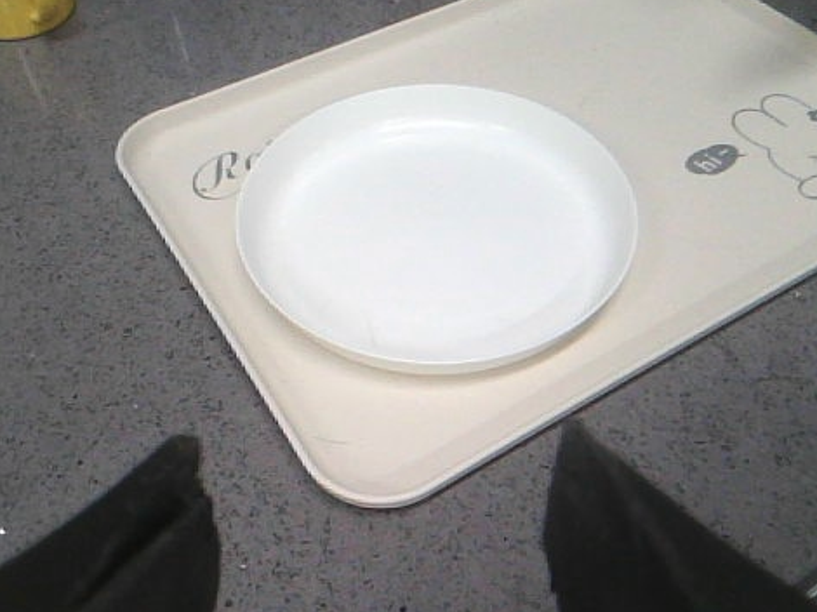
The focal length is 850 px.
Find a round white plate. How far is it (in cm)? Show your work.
Position in the image: (440, 228)
Edge pixels: (237, 229), (635, 229)
Size in pixels = 635 - 237 = 398 px
Physical size: about 18.0 cm
Depth = focal length * physical size / size in pixels = 850 * 18.0 / 398 = 38.4 cm
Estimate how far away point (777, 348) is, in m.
0.353
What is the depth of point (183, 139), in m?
0.456
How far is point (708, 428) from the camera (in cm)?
33.1
